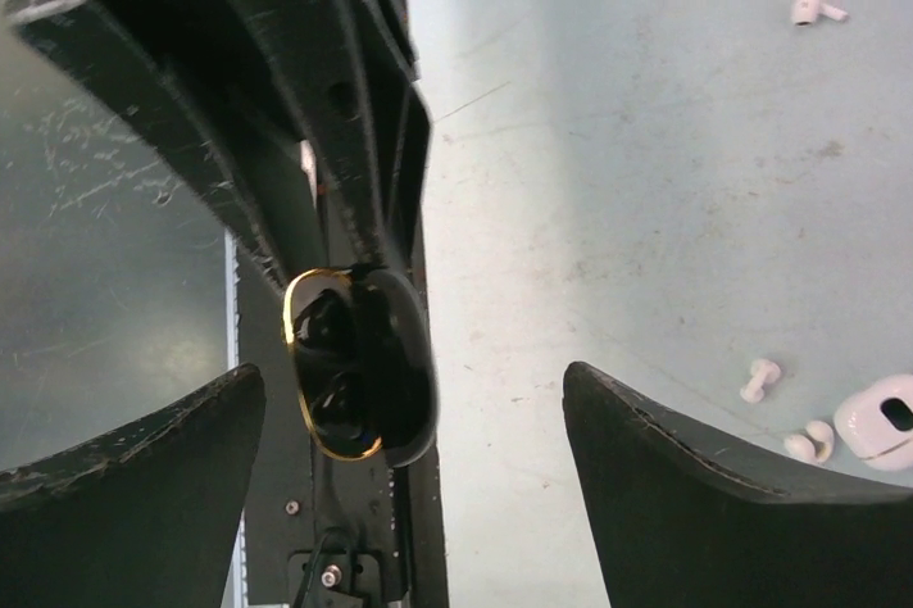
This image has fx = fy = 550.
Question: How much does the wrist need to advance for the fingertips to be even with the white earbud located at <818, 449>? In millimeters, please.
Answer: approximately 60 mm

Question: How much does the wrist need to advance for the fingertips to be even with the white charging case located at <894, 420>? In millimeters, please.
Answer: approximately 62 mm

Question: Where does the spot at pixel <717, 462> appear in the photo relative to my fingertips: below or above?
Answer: below

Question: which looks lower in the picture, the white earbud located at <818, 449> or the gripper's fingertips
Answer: the white earbud located at <818, 449>

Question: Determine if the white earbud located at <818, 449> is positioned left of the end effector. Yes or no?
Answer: no

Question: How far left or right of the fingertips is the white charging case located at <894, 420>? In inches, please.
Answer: 10.5 in right

